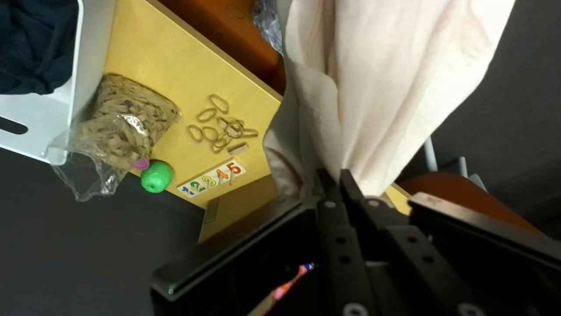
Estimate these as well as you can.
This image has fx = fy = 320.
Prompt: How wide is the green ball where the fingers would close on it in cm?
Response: 8.5 centimeters

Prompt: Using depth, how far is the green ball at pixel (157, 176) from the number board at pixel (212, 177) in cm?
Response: 14.4 centimeters

